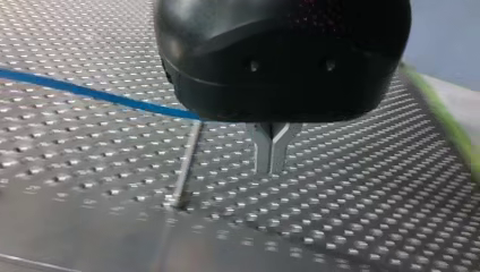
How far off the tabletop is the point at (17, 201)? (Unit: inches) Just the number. 0.0
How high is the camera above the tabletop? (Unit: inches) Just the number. 8.1
